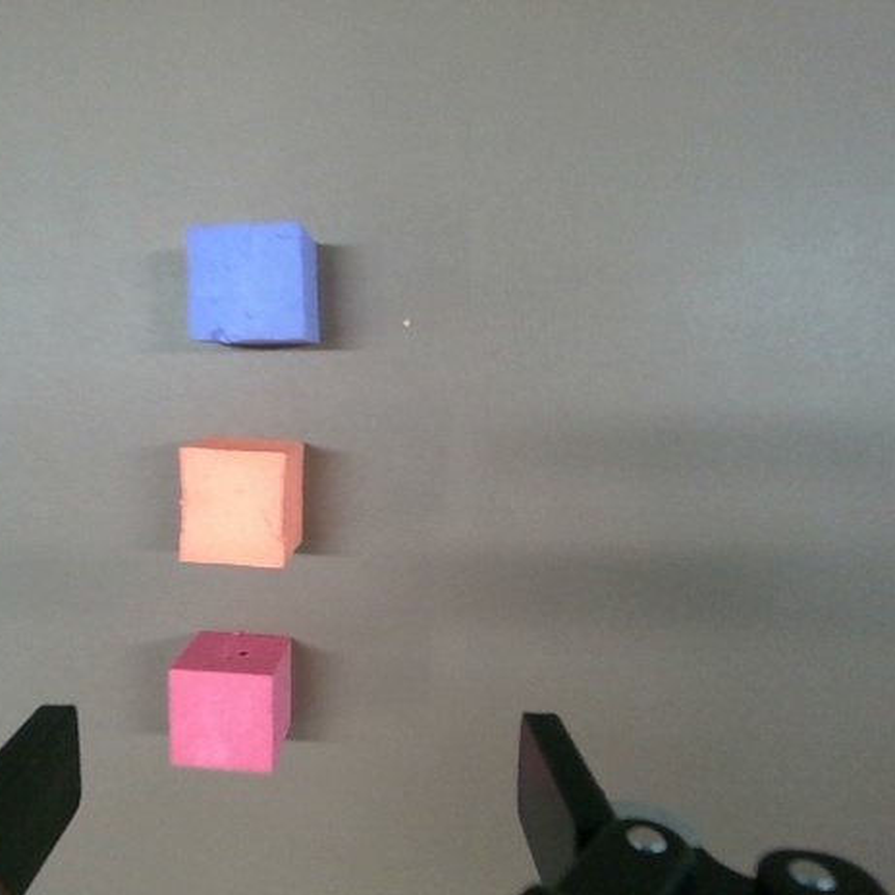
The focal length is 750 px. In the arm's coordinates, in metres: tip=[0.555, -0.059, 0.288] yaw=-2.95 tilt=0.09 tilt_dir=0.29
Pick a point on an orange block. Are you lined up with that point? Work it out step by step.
Orange block: at (240, 502)
Going straight down, the gripper lands at: (375, 526)
Gap right in the image: about -0.068 m
Gap up in the image: about 0.023 m
Image right, in the arm's axes = (cos(yaw), sin(yaw)) = (cos(-2.95), sin(-2.95)) = (-0.982, -0.190)
Image up, in the arm's axes = (-sin(yaw), cos(yaw)) = (0.190, -0.982)
Move = gap right * image right + gap up * image up = -0.068 * (-0.982, -0.190) + 0.023 * (0.190, -0.982) = (0.071, -0.010) m
Goal = tip + move = (0.555, -0.059) + (0.071, -0.010) = (0.626, -0.069) m
Length of the move = sqrt(0.071^2 + (-0.010)^2) = 0.072 m
Lined up (within 0.02 m)? 0.072 >= 0.02, so no
